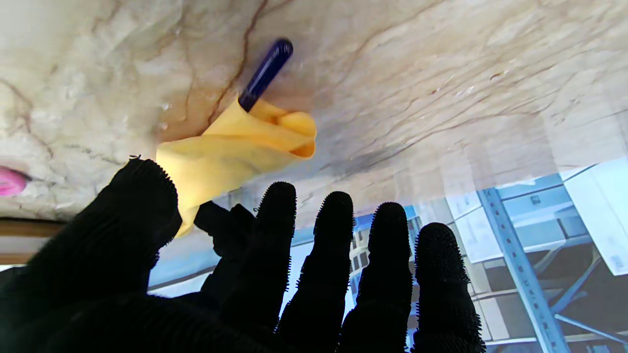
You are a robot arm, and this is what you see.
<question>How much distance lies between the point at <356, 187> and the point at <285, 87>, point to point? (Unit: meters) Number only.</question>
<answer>0.167</answer>
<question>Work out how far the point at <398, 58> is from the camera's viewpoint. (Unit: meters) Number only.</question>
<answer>0.097</answer>
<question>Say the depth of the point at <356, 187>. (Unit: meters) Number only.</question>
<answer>0.257</answer>
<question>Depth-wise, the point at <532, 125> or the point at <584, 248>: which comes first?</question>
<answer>point at <532, 125></answer>
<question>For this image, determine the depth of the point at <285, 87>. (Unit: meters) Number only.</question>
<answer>0.105</answer>
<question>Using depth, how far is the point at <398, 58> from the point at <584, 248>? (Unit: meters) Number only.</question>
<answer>0.338</answer>
